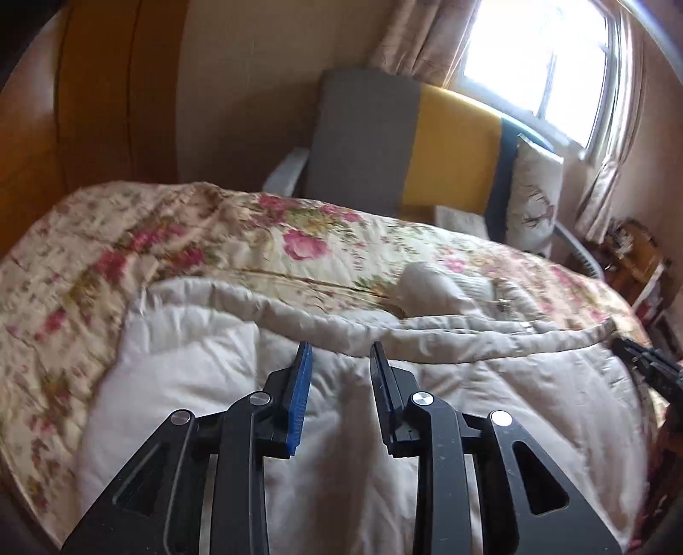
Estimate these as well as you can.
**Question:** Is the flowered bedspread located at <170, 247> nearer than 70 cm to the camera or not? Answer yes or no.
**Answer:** Yes

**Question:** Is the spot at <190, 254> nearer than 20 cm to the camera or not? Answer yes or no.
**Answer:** No

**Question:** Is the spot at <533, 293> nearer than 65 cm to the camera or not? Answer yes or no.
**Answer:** Yes

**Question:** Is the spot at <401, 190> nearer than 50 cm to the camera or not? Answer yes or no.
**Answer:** No

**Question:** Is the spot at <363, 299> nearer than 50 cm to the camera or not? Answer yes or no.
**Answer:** Yes

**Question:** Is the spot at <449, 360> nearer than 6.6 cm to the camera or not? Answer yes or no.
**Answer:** No

